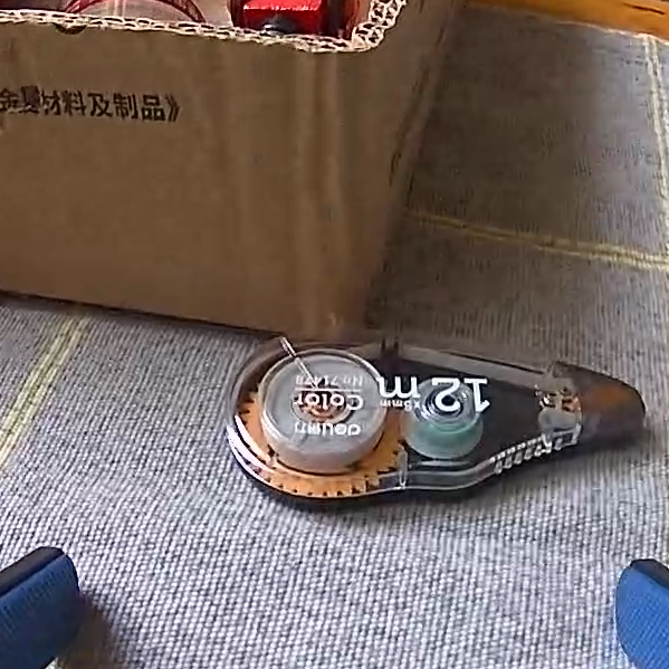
How long would the correction tape at x=324, y=422 be if I held it up to a ruler? Tell me briefly.
Around 3.5 inches, longest side.
What is the direct line distance between the correction tape at x=324, y=422 and the cardboard box at x=225, y=175? Tell me briefly.
It's about 2.1 inches.
What depth would a depth sensor at the camera report for the correction tape at x=324, y=422? Tell me briefly.
The correction tape at x=324, y=422 sits about 6.6 inches away.
